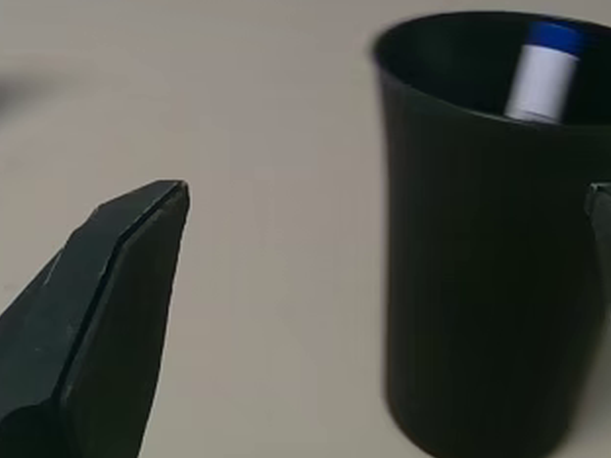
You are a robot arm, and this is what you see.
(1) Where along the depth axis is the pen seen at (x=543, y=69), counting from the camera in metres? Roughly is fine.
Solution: Approximately 0.22 m
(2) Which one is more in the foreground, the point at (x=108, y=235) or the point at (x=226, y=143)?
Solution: The point at (x=108, y=235)
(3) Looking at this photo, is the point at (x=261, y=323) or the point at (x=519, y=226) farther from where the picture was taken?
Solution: The point at (x=261, y=323)
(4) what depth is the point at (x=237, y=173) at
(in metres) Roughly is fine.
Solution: Approximately 0.38 m
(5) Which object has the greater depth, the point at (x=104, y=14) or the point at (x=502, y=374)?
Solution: The point at (x=104, y=14)
